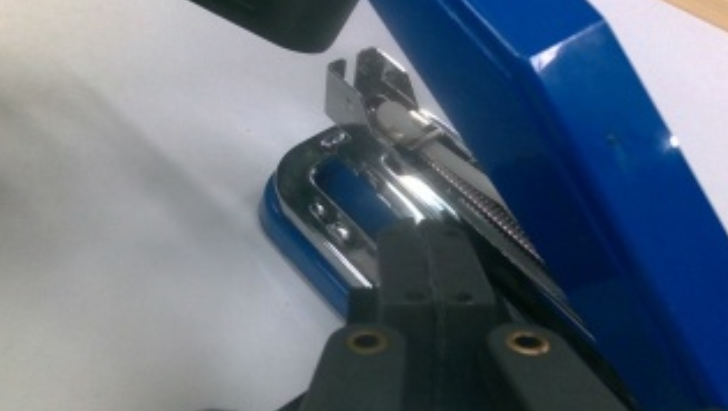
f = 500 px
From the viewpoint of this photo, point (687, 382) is 71 millimetres away.
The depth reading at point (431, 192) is 107 millimetres.
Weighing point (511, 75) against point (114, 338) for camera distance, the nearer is point (511, 75).
